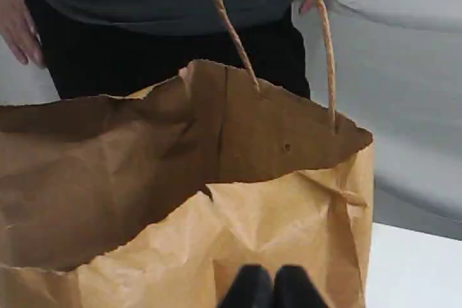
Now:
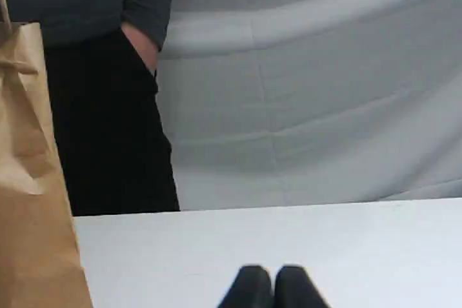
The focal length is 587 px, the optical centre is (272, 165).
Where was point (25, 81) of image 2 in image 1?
[352, 214]
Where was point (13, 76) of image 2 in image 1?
[340, 205]
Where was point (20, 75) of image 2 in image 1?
[349, 207]
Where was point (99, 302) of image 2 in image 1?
out of view
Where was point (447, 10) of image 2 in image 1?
out of view
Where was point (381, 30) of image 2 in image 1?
out of view
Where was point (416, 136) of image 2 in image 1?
out of view
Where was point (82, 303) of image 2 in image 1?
out of view
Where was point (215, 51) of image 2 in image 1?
out of view
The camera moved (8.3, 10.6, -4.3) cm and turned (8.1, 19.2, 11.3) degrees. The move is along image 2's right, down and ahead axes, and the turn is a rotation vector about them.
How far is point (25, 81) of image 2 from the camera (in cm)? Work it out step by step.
In image 1: (352, 214)
Lens distortion: small
Without the rotation = (352, 214) rotated by (-8.1, -19.2, -11.3) degrees = (171, 303)
Disparity in y = 303 - 81 = 222 px
Pixels from centre = 303 - 165 = 138 px
Depth = (focal length * move down - pixels from centre * move ahead) / disparity = (587 * 10.6 - 138 * (-4.3)) / 222 = (6222.2 - (-593.4)) / 222 = 6815.6 / 222 = 30.7 cm
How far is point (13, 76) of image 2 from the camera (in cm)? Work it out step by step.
In image 1: (340, 205)
Lens distortion: small
Without the rotation = (340, 205) rotated by (-8.1, -19.2, -11.3) degrees = (157, 296)
Disparity in y = 296 - 76 = 220 px
Pixels from centre = 296 - 165 = 131 px
Depth = (focal length * move down - pixels from centre * move ahead) / disparity = (587 * 10.6 - 131 * (-4.3)) / 220 = (6222.2 - (-563.3)) / 220 = 6785.5 / 220 = 30.8 cm
